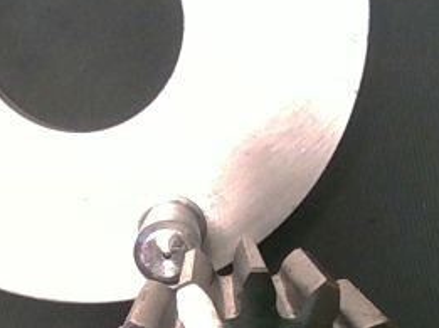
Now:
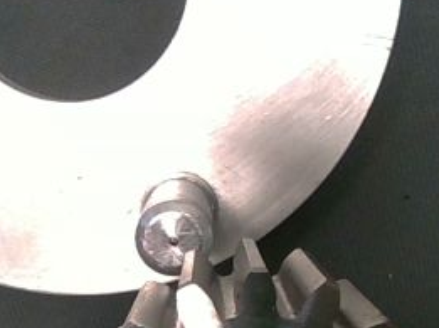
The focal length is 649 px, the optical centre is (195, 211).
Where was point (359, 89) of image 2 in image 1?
[330, 126]
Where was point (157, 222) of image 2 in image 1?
[152, 239]
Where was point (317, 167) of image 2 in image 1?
[293, 193]
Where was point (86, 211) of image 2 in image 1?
[90, 228]
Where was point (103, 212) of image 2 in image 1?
[104, 230]
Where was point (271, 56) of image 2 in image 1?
[254, 96]
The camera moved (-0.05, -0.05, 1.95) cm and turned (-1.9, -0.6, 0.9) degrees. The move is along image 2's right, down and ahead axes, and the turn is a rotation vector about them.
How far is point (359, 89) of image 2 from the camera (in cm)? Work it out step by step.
Same point in image 1: (330, 126)
Lens distortion: small
Corrected for the turn = (330, 126) rotated by (1.9, 0.6, -0.9) degrees = (336, 102)
Shift in x = 336 - 359 = -23 px
Pixels from centre = 336 - 195 = 141 px
Depth = (focal length · move right - pixels from centre · move ahead) / shift = (649 · (-0.05) - 141 · 1.95) / (-23) = (-32.45 - 274.95) / (-23) = -307.4 / (-23) = 13.4 cm
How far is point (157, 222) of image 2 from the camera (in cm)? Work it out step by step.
Same point in image 1: (152, 239)
Lens distortion: small
Corrected for the turn = (152, 239) rotated by (1.9, 0.6, -0.9) degrees = (159, 218)
Shift in y = 218 - 222 = -4 px, too small to triangulate
Depth ≈ 11.5 cm
